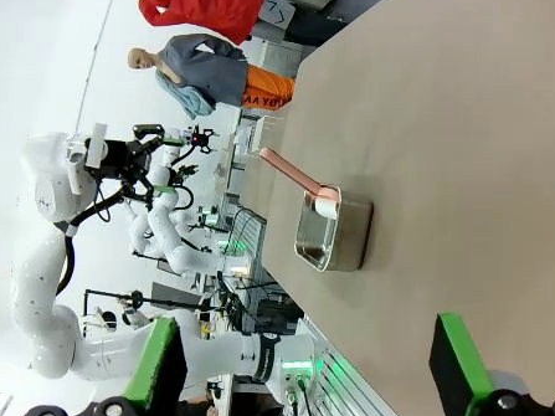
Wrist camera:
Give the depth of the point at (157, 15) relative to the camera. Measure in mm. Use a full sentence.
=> The distance between the lens and the point at (157, 15) is 3045 mm.
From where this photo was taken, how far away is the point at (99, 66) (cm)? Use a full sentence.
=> The point at (99, 66) has a depth from the camera of 408 cm.
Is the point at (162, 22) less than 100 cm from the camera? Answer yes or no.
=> No
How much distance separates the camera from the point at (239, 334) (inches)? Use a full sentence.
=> The point at (239, 334) appears at a camera distance of 43 in.
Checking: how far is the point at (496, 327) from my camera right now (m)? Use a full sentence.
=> In camera coordinates, the point at (496, 327) has a depth of 0.35 m.
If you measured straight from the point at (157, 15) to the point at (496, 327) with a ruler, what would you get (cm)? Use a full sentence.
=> The straight-line distance between the point at (157, 15) and the point at (496, 327) is 327 cm.
